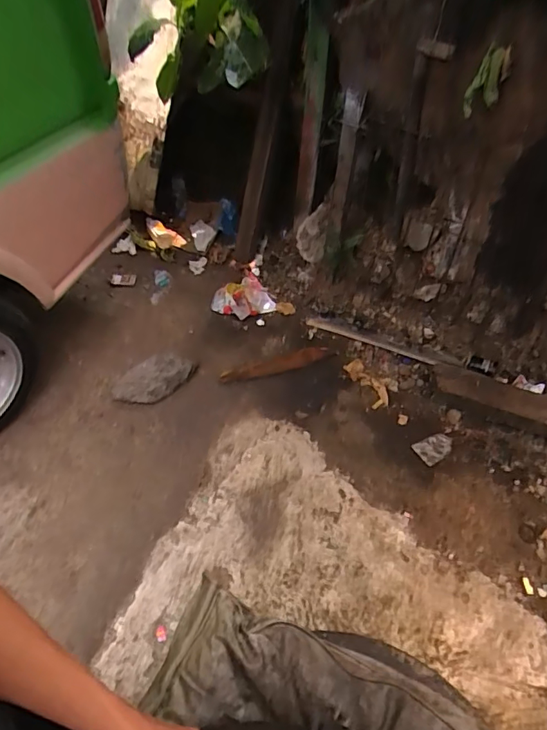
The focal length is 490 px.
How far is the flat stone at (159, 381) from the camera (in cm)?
161.2
